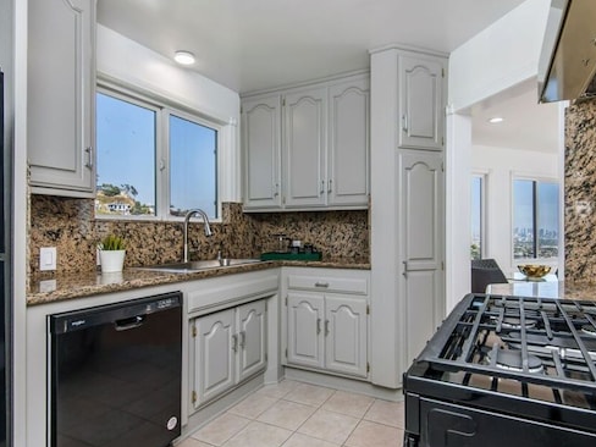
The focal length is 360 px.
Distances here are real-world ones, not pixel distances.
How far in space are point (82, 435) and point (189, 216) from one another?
1.59m

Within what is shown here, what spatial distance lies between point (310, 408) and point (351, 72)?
2476 mm

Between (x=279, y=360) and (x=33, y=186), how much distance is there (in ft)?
6.41

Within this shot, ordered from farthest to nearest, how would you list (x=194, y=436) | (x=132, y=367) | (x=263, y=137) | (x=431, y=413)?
(x=263, y=137) > (x=194, y=436) > (x=132, y=367) > (x=431, y=413)

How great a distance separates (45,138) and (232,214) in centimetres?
170

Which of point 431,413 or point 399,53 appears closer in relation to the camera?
point 431,413

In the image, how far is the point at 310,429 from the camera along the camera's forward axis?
6.90 ft

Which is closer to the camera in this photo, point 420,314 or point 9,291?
point 9,291

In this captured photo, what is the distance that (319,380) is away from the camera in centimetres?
275

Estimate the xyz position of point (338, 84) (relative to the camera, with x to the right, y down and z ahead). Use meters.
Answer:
(0.34, -1.11, 2.90)

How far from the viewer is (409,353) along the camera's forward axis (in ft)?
8.06

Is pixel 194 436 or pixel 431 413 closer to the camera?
pixel 431 413

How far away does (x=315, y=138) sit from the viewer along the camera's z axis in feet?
9.83

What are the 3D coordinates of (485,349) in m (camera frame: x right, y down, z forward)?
(0.40, 0.27, 0.74)

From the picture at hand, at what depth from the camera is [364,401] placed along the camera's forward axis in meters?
2.45

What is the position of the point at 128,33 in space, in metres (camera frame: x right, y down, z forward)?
(-1.04, -1.18, 2.36)

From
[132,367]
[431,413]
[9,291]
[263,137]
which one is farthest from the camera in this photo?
[263,137]

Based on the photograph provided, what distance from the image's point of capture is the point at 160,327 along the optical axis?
1865 millimetres

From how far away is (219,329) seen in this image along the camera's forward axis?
2303 mm

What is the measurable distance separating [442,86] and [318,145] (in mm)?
1037

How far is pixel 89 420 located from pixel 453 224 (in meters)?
2.40

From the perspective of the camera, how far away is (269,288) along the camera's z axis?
2725 mm

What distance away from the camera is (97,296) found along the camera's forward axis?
162 centimetres
